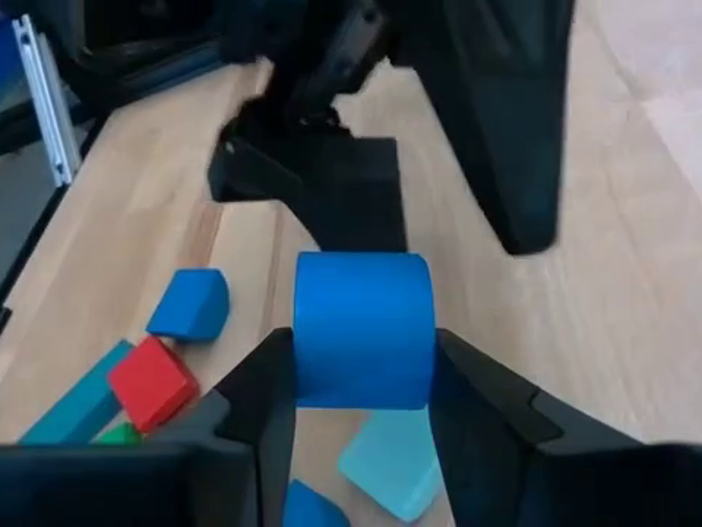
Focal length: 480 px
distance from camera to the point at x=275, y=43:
14.0 cm
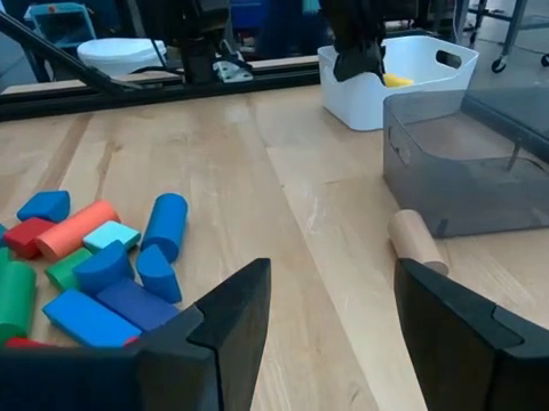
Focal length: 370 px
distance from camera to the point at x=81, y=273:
26.7 cm
